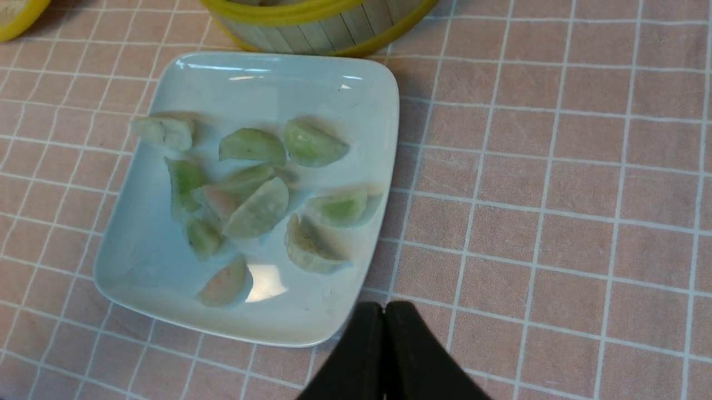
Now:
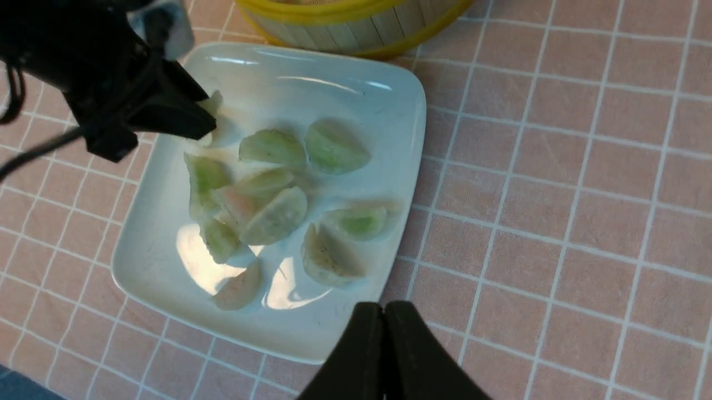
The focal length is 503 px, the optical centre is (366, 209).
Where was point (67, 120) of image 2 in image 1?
[47, 140]
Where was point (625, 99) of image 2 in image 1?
[585, 74]
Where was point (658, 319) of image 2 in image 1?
[639, 272]
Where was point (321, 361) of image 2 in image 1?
[314, 346]
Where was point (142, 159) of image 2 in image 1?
[123, 170]
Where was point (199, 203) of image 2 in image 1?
[180, 204]
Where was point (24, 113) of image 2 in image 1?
[3, 137]
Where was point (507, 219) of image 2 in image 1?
[484, 194]
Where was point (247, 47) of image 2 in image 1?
[225, 55]
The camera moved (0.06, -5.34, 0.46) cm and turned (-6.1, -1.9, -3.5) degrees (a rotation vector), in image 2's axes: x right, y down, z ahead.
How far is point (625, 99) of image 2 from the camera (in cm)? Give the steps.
Match in image 1: (585, 74)
Lens distortion: small
Corrected for the turn = (585, 74) rotated by (6.1, 1.9, 3.5) degrees = (623, 27)
Disparity in y = 27 - 99 = -72 px
Pixels from centre = 27 - 209 = -182 px
Depth = (focal length * move down - pixels from centre * move ahead) / disparity = (503 * (-5.34) - (-182) * 0.46) / (-72) = (-2686.02 - (-83.72)) / (-72) = -2602.3 / (-72) = 36.1 cm
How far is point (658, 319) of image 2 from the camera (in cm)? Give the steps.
Match in image 1: (639, 272)
Lens distortion: small
Corrected for the turn = (639, 272) rotated by (6.1, 1.9, 3.5) degrees = (655, 236)
Disparity in y = 236 - 319 = -83 px
Pixels from centre = 236 - 209 = 27 px
Depth = (focal length * move down - pixels from centre * move ahead) / disparity = (503 * (-5.34) - 27 * 0.46) / (-83) = (-2686.02 - 12.42) / (-83) = -2698.44 / (-83) = 32.5 cm
